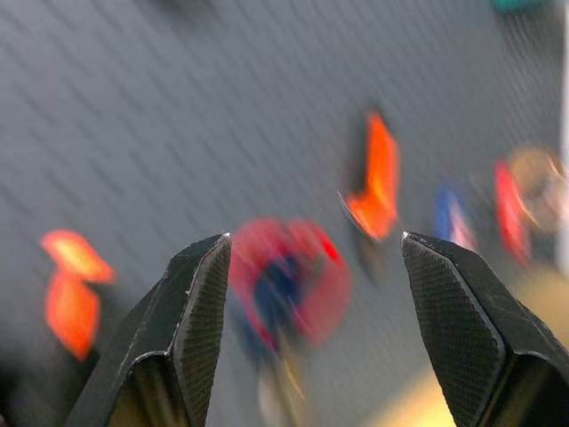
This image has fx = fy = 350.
Question: Okay, pixel [450, 138] versus pixel [456, 305]: which one's closer to the camera?
Answer: Pixel [456, 305].

Question: Depth check: which is nearer the camera, pixel [370, 32] or pixel [159, 97]?
Answer: Pixel [159, 97].

Question: I need the actual distance from pixel [370, 32] to pixel [205, 62], not the on-screen one.
Answer: Approximately 189 mm.

